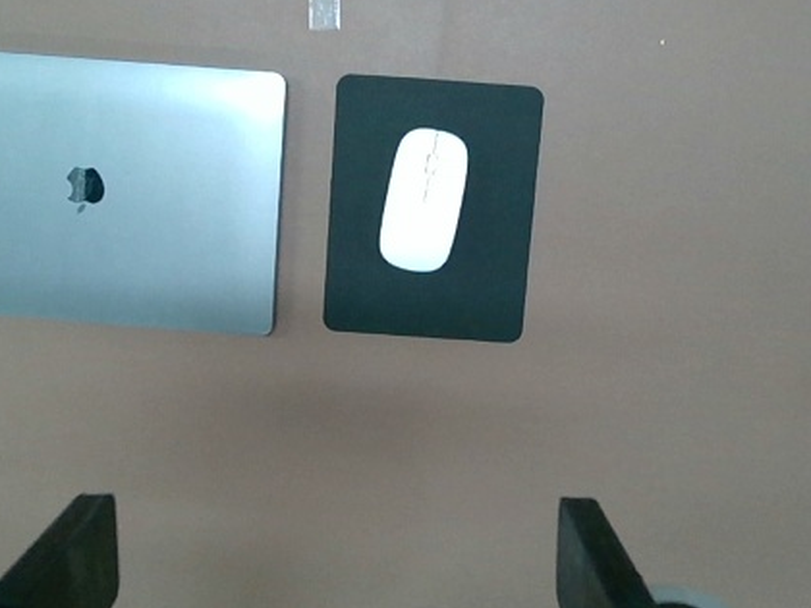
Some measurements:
If a caption for this image read 'the white mouse is on the right, the silver laptop is on the left', would the caption contain an error? Format: JSON
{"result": "no"}
Suppose the silver laptop gets carried past the white mouse to its far side. Would it go left or right across the image? Format: JSON
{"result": "right"}
Which of the white mouse or the silver laptop would leave more free room in a box after being packed? Format: JSON
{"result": "the white mouse"}
Should the robot plan a narrower path for the white mouse than for the silver laptop? Format: JSON
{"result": "yes"}
